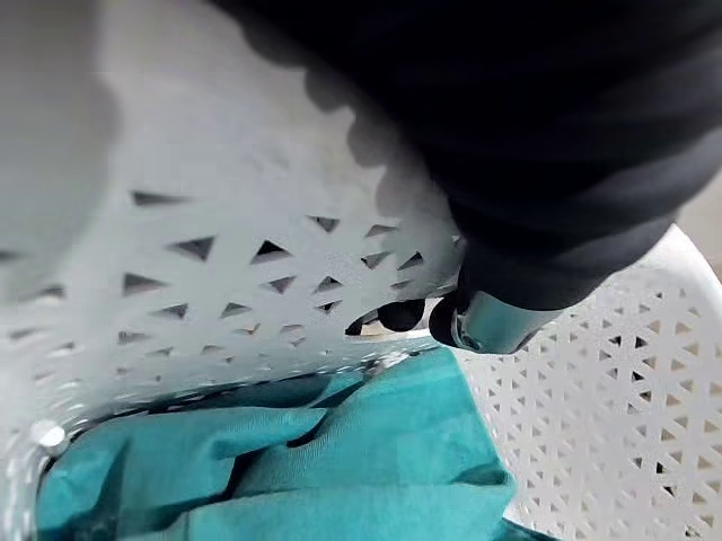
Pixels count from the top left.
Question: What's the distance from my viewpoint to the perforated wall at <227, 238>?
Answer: approximately 6.0 cm

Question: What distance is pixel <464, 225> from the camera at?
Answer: approximately 7.0 cm

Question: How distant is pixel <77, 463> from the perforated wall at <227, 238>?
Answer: approximately 12.1 cm

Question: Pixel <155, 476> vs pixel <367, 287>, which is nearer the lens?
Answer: pixel <367, 287>

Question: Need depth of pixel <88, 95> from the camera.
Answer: approximately 3.4 cm

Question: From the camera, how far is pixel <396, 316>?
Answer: approximately 10.3 cm

